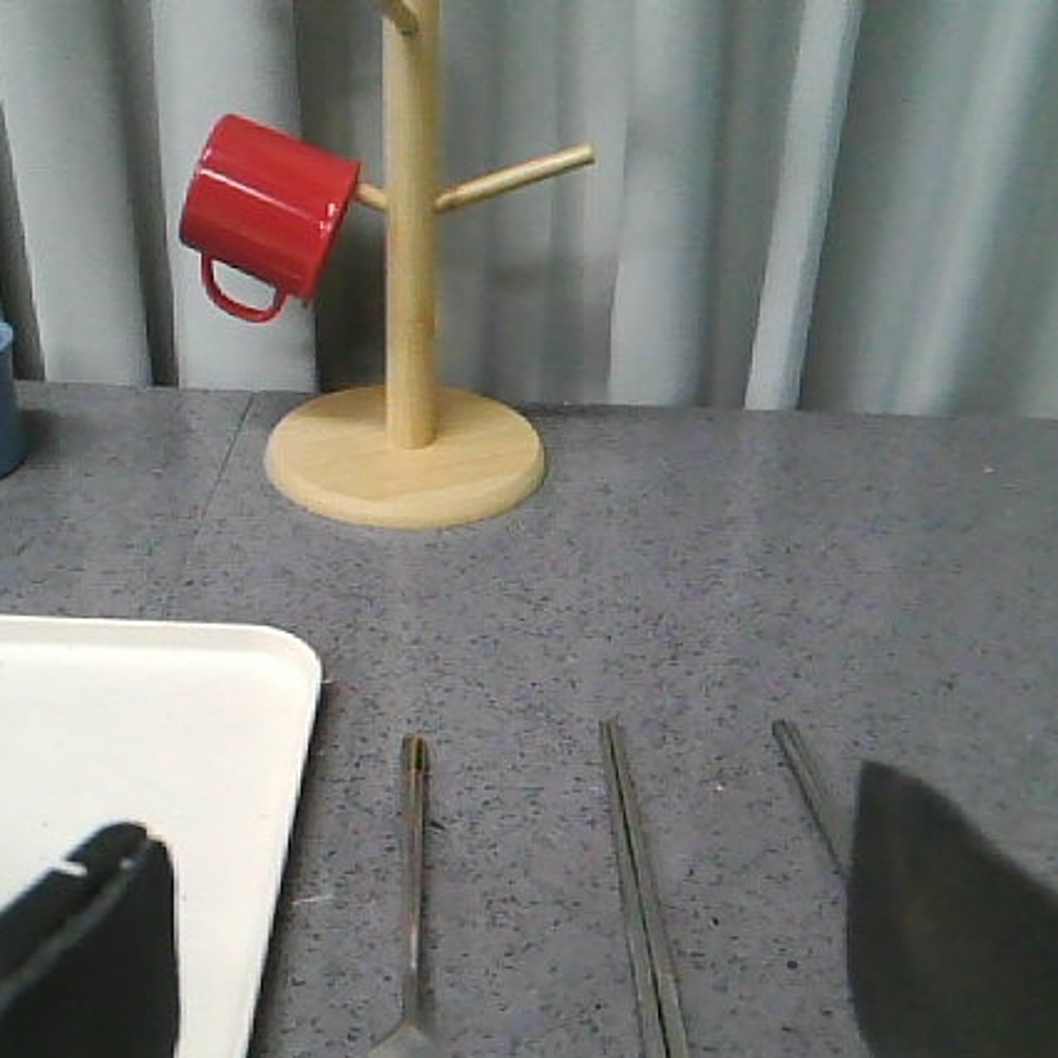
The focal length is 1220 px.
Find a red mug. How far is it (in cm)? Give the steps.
Pixel: (269, 214)
Opposite edges: (186, 195), (329, 253)
Apparent size = √((329 - 186)² + (253 - 195)²) = 154 px
Real size ≈ 6.9 cm
Distance from the camera = focal length × real size / apparent size = 1220 × 6.9 / 154 = 54.7 cm
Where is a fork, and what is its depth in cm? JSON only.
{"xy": [411, 942], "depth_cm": 38.4}
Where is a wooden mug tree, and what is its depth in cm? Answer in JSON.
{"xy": [406, 376], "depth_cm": 63.1}
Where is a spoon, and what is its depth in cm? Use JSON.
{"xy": [803, 783], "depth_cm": 45.4}
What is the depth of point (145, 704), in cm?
47.3
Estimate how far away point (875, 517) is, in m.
0.628
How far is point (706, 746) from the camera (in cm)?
47.0
